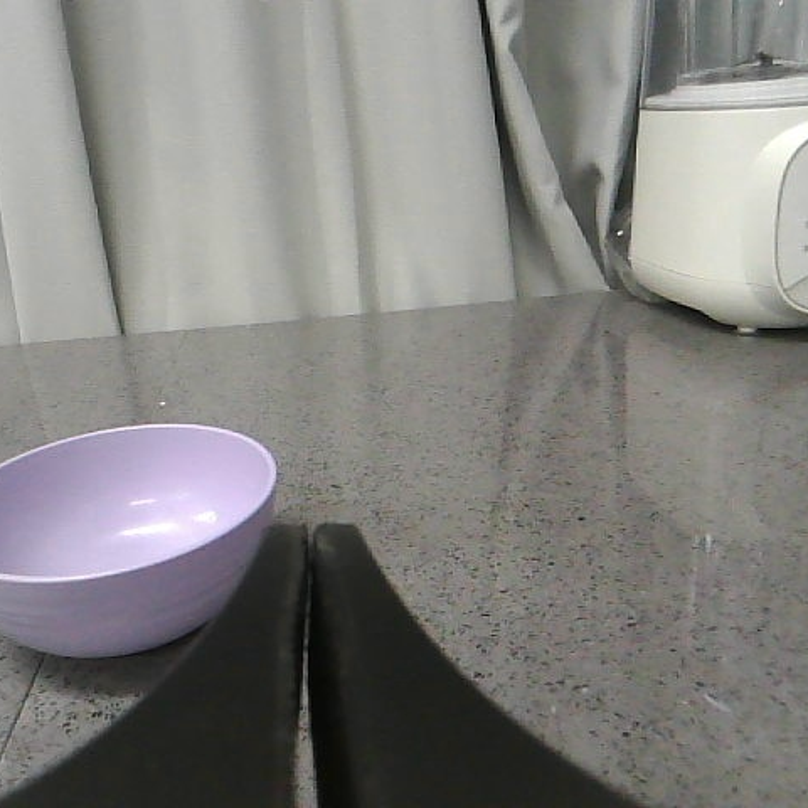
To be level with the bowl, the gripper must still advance 235 millimetres.
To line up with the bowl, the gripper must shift left.
